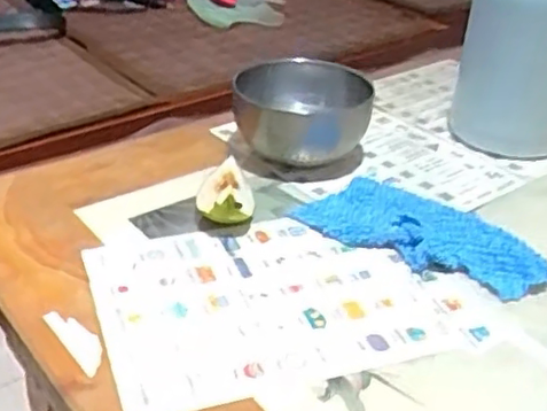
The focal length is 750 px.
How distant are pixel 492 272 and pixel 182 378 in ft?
0.96

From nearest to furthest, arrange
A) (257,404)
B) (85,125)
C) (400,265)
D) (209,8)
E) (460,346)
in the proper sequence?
1. (257,404)
2. (460,346)
3. (400,265)
4. (85,125)
5. (209,8)

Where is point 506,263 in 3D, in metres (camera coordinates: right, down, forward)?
(0.202, 0.050, 0.661)

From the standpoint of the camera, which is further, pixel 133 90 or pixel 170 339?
pixel 133 90

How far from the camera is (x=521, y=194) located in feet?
2.61

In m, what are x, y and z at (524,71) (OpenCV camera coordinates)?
(0.284, -0.151, 0.860)

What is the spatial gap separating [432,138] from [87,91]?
0.69 meters

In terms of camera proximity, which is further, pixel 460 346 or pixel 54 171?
pixel 54 171

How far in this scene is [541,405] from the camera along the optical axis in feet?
1.73

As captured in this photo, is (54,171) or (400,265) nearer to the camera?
(400,265)

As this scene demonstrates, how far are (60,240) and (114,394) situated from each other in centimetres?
19.8

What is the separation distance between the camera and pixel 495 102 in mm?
890

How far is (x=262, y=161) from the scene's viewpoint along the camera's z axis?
0.81 m

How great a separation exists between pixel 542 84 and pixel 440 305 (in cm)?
36.4

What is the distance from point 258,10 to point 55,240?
1.14m

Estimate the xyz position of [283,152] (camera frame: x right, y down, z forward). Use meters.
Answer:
(0.011, -0.058, 0.819)

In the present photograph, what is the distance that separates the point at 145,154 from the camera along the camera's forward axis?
0.82 metres

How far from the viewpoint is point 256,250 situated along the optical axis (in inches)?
26.62

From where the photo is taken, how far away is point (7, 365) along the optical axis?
1.18m

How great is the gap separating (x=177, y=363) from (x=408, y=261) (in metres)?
0.23

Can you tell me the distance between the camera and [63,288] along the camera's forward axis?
0.62m

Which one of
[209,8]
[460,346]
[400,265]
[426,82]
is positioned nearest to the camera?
[460,346]

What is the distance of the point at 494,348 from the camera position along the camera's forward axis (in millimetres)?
580
